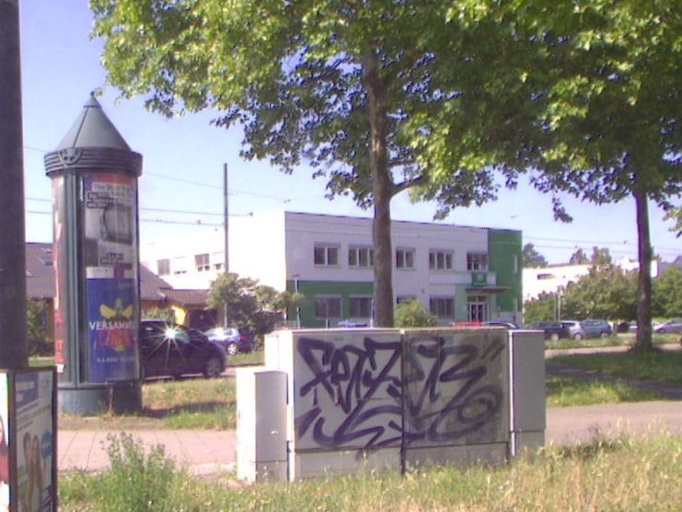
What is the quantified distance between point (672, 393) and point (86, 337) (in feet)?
37.5

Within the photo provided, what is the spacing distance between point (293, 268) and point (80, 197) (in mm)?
52135

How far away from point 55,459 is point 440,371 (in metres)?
4.97

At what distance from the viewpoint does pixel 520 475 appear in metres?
7.54

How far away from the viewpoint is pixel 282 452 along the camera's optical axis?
8452 mm

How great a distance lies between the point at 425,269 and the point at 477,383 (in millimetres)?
68489

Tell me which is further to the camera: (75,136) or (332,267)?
(332,267)

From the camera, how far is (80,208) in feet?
49.3

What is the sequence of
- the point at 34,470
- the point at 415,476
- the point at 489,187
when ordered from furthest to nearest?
the point at 489,187
the point at 415,476
the point at 34,470

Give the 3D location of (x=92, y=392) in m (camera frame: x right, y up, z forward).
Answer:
(-4.19, -2.18, 14.81)

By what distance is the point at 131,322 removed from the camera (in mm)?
15398

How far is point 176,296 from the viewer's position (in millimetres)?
61209

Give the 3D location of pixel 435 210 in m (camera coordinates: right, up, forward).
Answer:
(2.93, 1.34, 29.84)

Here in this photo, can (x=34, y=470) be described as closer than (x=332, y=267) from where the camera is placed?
Yes

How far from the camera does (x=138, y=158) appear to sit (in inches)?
612

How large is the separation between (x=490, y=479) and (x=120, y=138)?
32.6ft

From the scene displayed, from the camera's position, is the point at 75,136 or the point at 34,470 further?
the point at 75,136

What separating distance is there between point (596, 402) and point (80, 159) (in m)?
9.96

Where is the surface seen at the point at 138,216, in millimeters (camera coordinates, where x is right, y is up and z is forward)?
(-3599, 678, 15905)

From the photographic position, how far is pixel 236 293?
5161 centimetres

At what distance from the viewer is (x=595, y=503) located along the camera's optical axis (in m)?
6.92

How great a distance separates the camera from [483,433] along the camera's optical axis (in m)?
9.21

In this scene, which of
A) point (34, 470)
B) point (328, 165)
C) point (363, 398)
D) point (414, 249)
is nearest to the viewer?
point (34, 470)
